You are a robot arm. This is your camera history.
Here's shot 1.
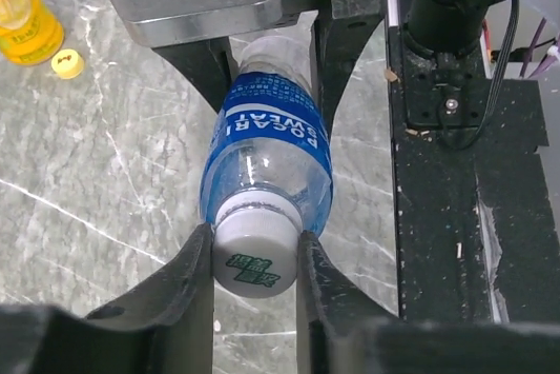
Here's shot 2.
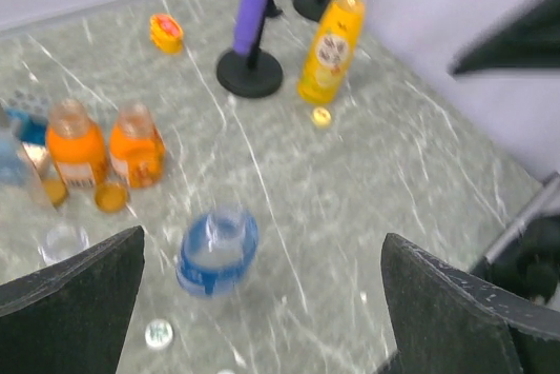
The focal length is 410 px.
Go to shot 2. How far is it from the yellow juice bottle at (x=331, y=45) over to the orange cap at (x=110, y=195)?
0.373 m

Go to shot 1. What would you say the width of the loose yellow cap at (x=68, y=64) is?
0.030 m

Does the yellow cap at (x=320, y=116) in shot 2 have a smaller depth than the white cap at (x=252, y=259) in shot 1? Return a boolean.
false

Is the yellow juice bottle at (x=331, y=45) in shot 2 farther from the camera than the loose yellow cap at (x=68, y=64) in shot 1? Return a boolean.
true

